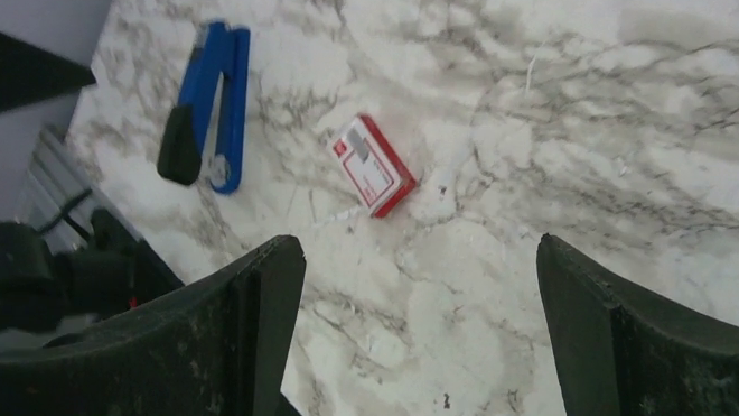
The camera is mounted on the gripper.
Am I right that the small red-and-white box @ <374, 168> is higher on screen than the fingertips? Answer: yes
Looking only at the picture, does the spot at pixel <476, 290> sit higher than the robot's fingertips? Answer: no
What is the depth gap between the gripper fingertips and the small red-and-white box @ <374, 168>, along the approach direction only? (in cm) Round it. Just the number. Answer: 14
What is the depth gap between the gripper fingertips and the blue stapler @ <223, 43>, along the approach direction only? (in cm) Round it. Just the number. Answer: 28
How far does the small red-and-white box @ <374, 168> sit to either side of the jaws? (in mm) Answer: left by 36
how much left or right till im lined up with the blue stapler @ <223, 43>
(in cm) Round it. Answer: left by 18
